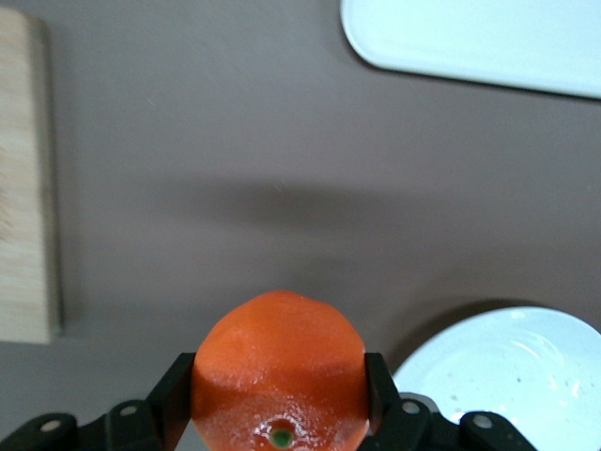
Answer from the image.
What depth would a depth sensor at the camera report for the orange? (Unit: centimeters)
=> 12.5 cm.
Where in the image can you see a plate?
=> 512,376
